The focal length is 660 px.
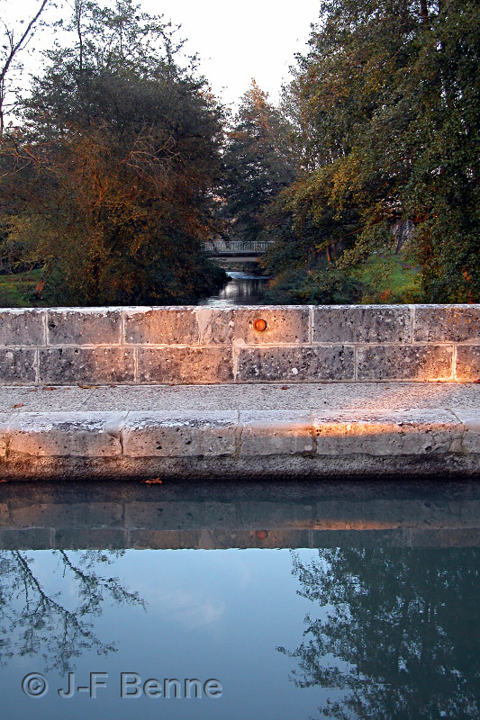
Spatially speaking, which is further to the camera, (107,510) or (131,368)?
(131,368)

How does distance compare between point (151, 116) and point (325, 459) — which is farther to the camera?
point (151, 116)

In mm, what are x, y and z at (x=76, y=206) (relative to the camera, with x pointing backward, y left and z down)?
(-17969, 4457, -4198)

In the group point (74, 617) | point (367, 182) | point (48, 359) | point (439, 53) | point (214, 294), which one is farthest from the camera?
point (214, 294)

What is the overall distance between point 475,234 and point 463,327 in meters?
5.34

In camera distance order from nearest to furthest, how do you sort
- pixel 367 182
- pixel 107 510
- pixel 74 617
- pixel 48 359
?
pixel 74 617
pixel 107 510
pixel 48 359
pixel 367 182

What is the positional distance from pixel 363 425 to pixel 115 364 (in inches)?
98.8

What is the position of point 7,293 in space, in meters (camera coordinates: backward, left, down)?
(-22.27, 7.87, -2.24)

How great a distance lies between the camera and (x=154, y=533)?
4.31m

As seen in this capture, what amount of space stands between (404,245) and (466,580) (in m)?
10.6

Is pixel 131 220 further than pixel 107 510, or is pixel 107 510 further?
pixel 131 220

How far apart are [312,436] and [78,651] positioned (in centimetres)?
237

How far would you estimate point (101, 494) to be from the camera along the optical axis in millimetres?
4848

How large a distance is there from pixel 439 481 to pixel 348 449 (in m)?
0.76

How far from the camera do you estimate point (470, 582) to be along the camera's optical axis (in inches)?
144

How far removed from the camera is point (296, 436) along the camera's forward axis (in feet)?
16.0

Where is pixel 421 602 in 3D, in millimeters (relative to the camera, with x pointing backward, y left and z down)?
(-3469, -960, 1281)

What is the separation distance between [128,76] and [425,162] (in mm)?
12256

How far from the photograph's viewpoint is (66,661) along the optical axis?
2.96m

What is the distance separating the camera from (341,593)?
3.56m

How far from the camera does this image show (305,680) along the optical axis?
284 cm

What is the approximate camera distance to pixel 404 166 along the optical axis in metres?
12.6

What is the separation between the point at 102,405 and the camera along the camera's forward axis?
18.0ft
